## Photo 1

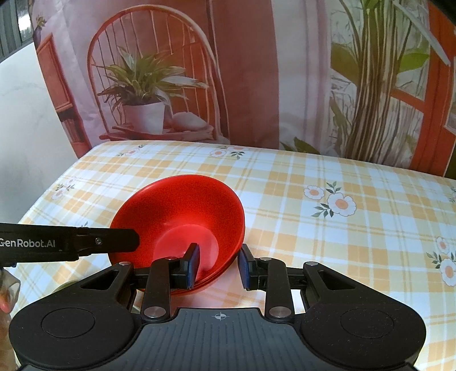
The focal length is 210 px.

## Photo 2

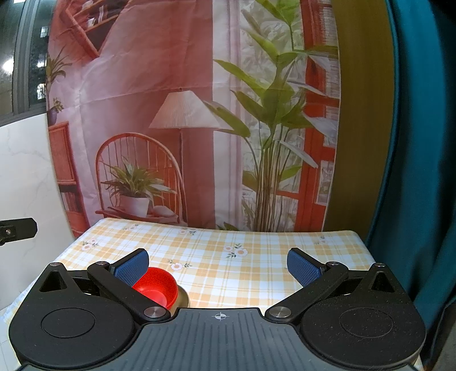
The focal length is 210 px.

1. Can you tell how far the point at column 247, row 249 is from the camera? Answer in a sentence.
The camera is 23.6 inches from the point at column 247, row 249.
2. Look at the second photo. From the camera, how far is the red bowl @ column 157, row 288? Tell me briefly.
Roughly 16.0 inches.
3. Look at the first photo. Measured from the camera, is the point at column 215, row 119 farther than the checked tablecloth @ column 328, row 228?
Yes.
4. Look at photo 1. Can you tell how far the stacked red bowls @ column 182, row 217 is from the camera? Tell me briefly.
7.8 inches or so.
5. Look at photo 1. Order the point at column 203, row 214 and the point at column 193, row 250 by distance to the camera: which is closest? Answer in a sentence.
The nearer one is the point at column 193, row 250.
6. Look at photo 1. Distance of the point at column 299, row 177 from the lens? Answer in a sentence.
That's 11.0 inches.
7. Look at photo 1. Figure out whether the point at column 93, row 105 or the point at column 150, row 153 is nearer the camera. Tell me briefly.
The point at column 150, row 153.
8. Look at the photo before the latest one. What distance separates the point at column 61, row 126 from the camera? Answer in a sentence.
The camera is 30.5 inches from the point at column 61, row 126.
